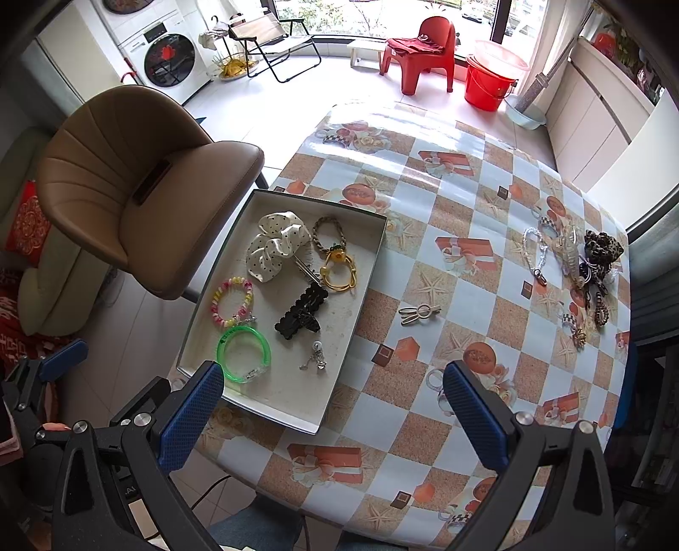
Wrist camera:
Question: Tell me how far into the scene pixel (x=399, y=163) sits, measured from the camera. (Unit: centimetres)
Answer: The depth is 40.0 cm.

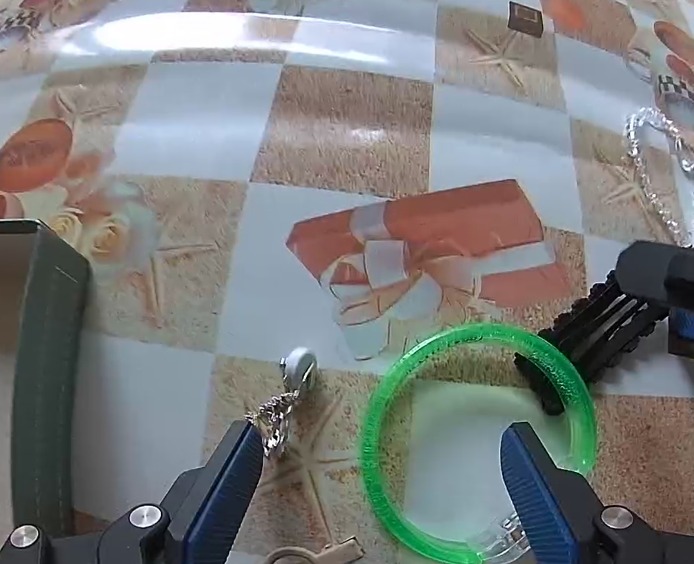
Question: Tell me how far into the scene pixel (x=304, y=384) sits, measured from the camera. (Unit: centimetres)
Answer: The depth is 13.6 cm.

